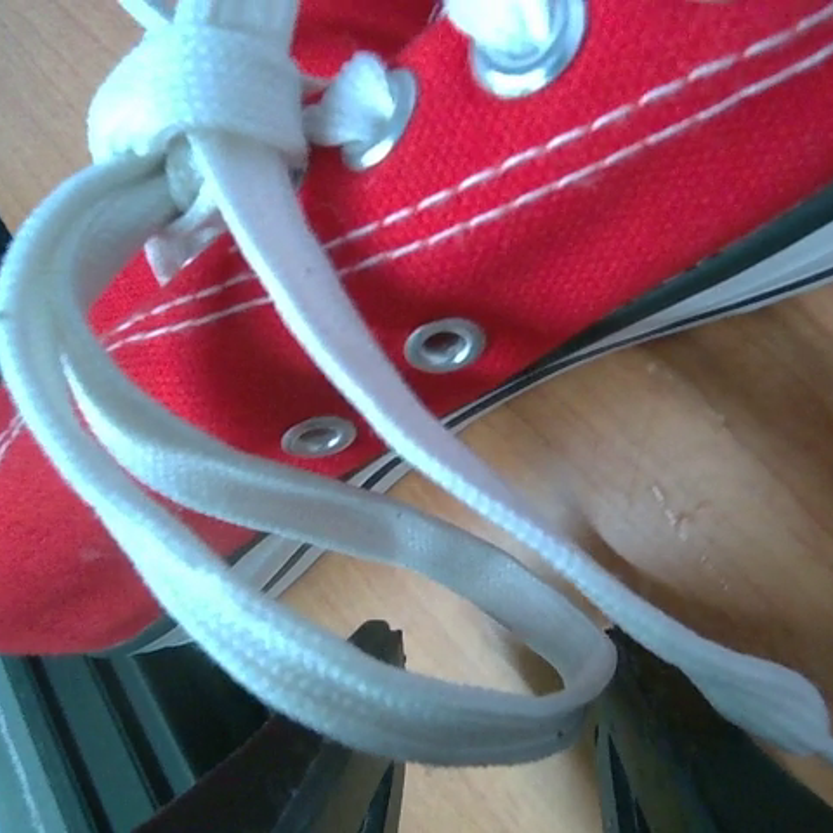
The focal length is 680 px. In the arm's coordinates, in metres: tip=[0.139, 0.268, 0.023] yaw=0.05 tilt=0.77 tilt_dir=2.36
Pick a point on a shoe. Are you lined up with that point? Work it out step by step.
Shoe: at (636, 131)
Where the gripper would land if lowered straight down: (548, 637)
Error right in the picture ≈ 0.035 m
Error up in the picture ≈ 0.052 m
Picture right, in the arm's axes = (cos(yaw), sin(yaw)) = (cos(0.05), sin(0.05)) = (0.999, 0.050)
Picture up, in the arm's axes = (-sin(yaw), cos(yaw)) = (-0.050, 0.999)
Move = error right · picture right + error up · picture up = 0.035 · (0.999, 0.050) + 0.052 · (-0.050, 0.999) = (0.032, 0.054) m
Goal = tip + move = (0.139, 0.268) + (0.032, 0.054) = (0.171, 0.322) m
Distance to move = √(0.032² + 0.054²) = 0.063 m
Lined up (within 0.02 m)? 0.063 ≥ 0.02, so no
